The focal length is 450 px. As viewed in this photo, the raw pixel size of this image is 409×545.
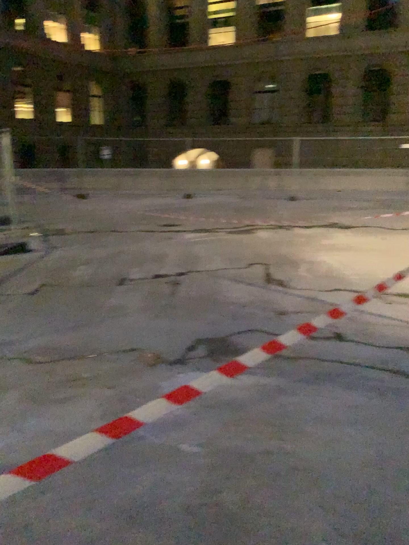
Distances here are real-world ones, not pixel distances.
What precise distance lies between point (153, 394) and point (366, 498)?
1477 millimetres

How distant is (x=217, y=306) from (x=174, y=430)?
2143mm

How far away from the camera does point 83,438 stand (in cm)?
104

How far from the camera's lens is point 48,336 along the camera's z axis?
160 inches

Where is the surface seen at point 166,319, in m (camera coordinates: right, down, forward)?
(-0.37, 0.52, 4.42)

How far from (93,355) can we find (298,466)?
1941 mm

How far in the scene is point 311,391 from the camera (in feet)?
10.0

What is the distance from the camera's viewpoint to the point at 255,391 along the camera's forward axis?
3068 mm

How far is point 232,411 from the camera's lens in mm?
2854

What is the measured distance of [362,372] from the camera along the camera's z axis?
3.31 m

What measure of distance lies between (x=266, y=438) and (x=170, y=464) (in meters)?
0.57

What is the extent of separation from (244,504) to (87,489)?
0.77 metres

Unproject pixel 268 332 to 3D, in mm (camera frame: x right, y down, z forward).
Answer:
(594, 602, 4148)

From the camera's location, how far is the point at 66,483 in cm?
227

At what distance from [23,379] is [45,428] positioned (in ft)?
2.32

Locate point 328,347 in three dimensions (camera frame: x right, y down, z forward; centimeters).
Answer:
(102, 66, 369)

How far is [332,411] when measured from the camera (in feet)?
9.31

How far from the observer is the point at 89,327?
4.25m
